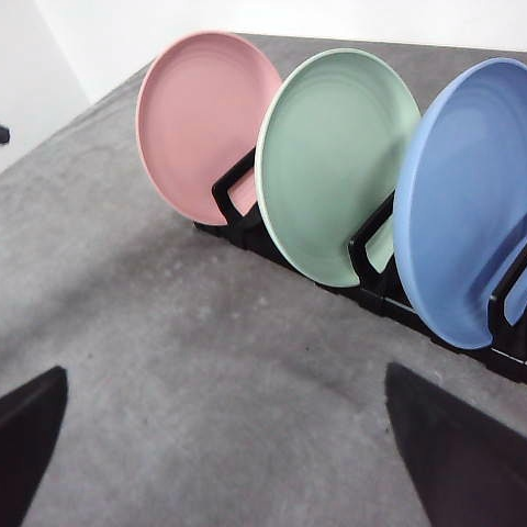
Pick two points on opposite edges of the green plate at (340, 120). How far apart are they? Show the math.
Actual size ≈ 18.8 cm
Opposite edges: (288, 260), (367, 53)
Apparent size = √((367 − 288)² + (260 − 53)²) = 222 px
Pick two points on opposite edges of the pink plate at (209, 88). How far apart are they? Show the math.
Actual size ≈ 18.7 cm
Opposite edges: (165, 200), (231, 34)
Apparent size = √((231 − 165)² + (200 − 34)²) = 179 px
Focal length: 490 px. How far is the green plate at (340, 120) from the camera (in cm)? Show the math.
Distance = focal length × actual size ÷ apparent size = 490 × 18.8 ÷ 222 = 41.5 cm
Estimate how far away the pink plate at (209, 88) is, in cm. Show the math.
Distance = focal length × actual size ÷ apparent size = 490 × 18.7 ÷ 179 = 51.2 cm
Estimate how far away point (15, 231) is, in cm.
73.2
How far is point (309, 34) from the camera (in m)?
0.86
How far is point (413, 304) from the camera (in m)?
0.32
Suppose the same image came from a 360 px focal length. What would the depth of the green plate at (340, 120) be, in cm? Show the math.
Distance = focal length × actual size ÷ apparent size = 360 × 18.8 ÷ 222 = 30.5 cm
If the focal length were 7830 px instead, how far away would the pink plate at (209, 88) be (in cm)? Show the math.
Distance = focal length × actual size ÷ apparent size = 7830 × 18.7 ÷ 179 = 818.0 cm
